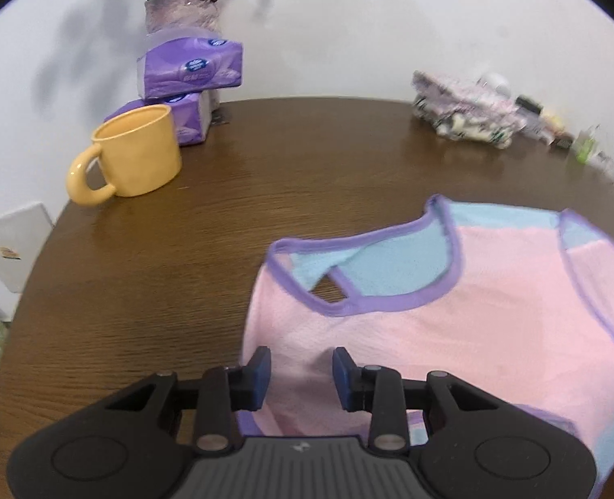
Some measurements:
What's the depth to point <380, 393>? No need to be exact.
About 0.08 m.

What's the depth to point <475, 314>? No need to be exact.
About 0.20 m.

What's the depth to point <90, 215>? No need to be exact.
About 0.27 m.

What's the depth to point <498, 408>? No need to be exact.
About 0.06 m.

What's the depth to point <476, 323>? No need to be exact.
About 0.19 m.

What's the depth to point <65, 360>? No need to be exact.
About 0.15 m.

